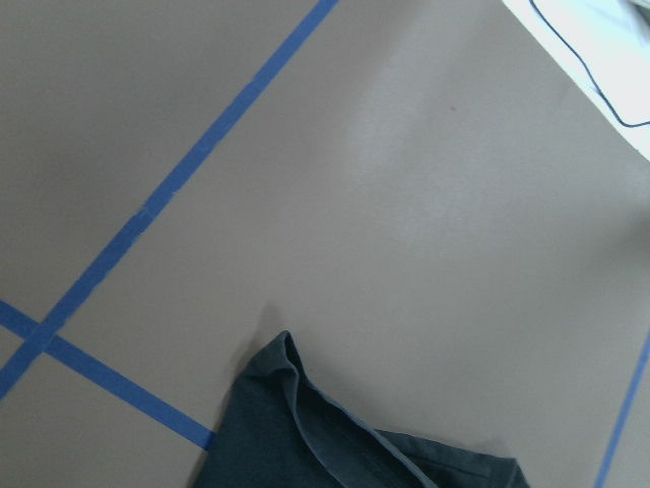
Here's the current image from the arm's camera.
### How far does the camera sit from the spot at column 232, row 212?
~0.284 m.

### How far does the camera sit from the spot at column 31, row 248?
~0.241 m.

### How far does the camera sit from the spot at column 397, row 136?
~0.339 m.

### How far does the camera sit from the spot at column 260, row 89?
~0.302 m.

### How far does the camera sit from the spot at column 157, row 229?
~0.266 m.

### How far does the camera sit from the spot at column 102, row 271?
~0.252 m.

